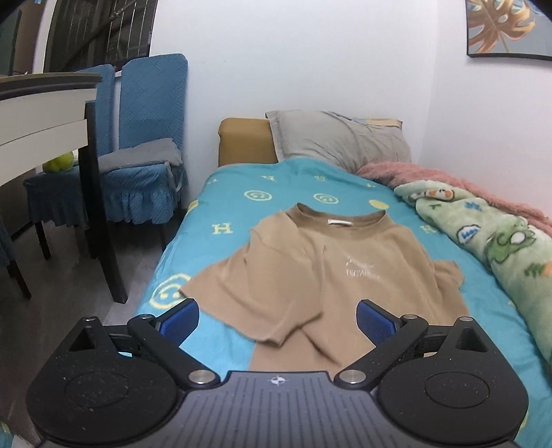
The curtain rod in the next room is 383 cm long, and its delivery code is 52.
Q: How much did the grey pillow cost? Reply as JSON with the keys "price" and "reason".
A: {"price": null, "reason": "The photo doesn't show what the pillow cost, so I can't tell."}
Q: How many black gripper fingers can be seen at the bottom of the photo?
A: Two black gripper fingers can be seen.
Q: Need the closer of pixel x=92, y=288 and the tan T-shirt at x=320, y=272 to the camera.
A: tan T-shirt at x=320, y=272
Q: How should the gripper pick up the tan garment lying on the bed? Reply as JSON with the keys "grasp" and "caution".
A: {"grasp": "pinch a fold of the fabric near the collar and lift slowly", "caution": "avoid catching the bedding underneath"}
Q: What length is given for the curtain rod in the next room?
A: The curtain rod's length is given as 383 cm.
